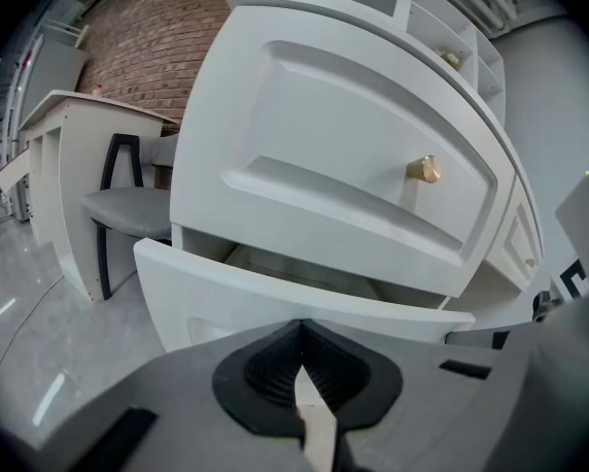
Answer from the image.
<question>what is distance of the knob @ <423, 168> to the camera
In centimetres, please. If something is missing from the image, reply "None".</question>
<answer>Along the camera's viewing axis, the knob @ <423, 168> is 8.6 centimetres out.</answer>
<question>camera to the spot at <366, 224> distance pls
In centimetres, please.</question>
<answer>The distance between the lens and the spot at <366, 224> is 12.5 centimetres.</answer>
